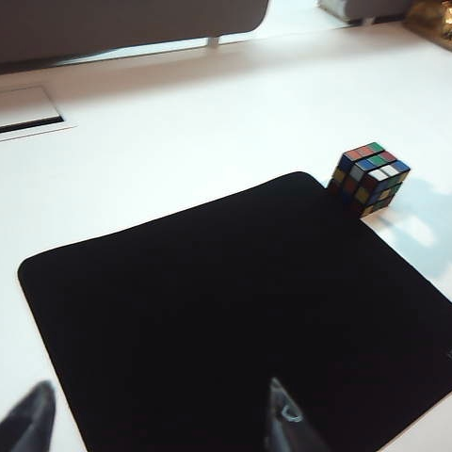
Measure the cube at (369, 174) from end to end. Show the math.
Actual size ≈ 7.6 cm
Edges: (346, 205), (386, 152)
Apparent size = √((386 − 346)² + (205 − 152)²) = 66 px
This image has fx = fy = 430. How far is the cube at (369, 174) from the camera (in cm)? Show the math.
Distance = focal length × actual size ÷ apparent size = 430 × 7.6 ÷ 66 = 49.5 cm
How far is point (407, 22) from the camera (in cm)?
96.8
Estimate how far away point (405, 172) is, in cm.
48.7
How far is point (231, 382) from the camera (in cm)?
34.4
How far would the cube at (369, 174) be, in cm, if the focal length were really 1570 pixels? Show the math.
Distance = focal length × actual size ÷ apparent size = 1570 × 7.6 ÷ 66 = 180.8 cm
